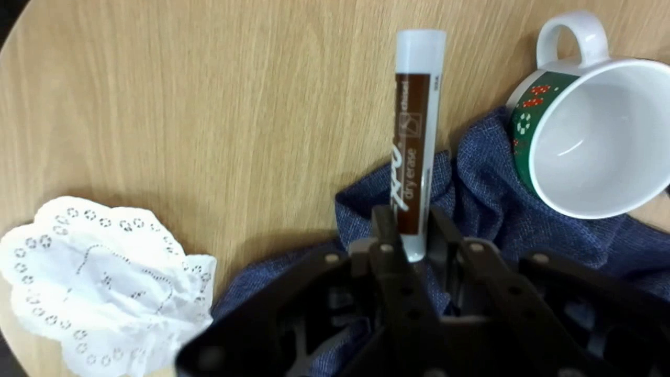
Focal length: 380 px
Can you see a mug? -> yes
From the camera, how far is the spot at pixel (56, 30)? A rough figure will do. -> 32 centimeters
Along the viewing direction, how far away is the spot at pixel (537, 286)? A rough figure will do. -> 12 centimeters
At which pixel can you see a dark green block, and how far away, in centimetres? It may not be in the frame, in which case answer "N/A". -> N/A
What's the depth to the Expo dry-erase marker? A rough figure will do. It may not be in the frame, in which case answer "N/A". -> 14 centimeters
